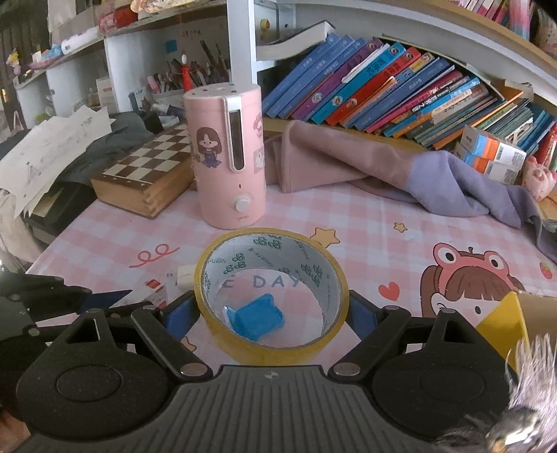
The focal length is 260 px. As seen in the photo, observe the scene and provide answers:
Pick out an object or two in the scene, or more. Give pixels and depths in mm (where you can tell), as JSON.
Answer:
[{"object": "yellow tape roll", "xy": [272, 296], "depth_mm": 226}, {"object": "yellow container", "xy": [502, 313]}]

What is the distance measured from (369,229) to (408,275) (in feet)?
0.268

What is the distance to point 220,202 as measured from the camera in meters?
0.295

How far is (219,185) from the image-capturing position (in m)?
0.279

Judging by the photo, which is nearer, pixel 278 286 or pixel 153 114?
pixel 278 286

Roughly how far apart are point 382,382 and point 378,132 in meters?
0.504

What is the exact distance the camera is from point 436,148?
0.417 metres

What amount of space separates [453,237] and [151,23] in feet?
2.587

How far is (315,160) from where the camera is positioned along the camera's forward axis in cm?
37.7

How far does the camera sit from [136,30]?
486 mm

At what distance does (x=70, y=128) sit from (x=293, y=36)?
0.570 m

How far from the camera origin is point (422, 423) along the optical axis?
3.5cm

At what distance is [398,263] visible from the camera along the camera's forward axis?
27.7 centimetres

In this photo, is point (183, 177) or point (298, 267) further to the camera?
point (183, 177)

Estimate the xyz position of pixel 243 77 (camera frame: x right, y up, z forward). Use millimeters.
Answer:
(-44, 262, 384)

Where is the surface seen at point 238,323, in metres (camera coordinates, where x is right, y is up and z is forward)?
(-0.026, -0.076, 0.205)

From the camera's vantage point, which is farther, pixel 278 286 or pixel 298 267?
pixel 278 286

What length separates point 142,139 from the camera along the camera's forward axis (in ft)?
1.483
